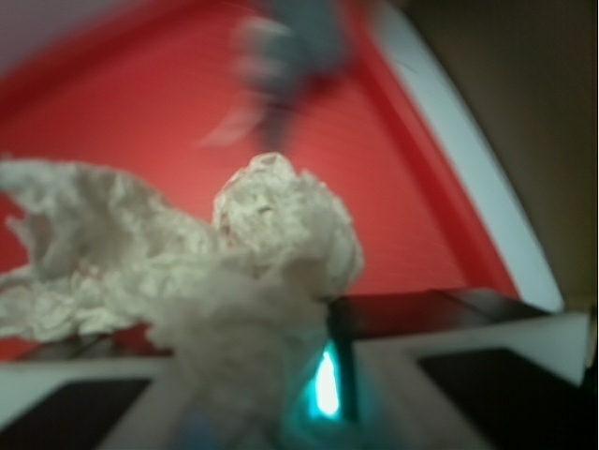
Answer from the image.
- The surface at column 508, row 217 is how far from the surface at column 200, row 94?
- approx. 8.3 inches
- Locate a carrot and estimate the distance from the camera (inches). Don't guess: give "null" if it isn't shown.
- null
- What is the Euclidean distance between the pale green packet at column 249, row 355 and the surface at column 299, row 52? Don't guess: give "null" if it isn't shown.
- null
- How far is the red tray at column 141, row 121 from me, looking through this camera? Don't guess: give "null" if it isn't shown.
- approx. 7.0 inches
- How far is the surface at column 174, row 63 from the surface at column 121, row 146?
- approx. 2.4 inches
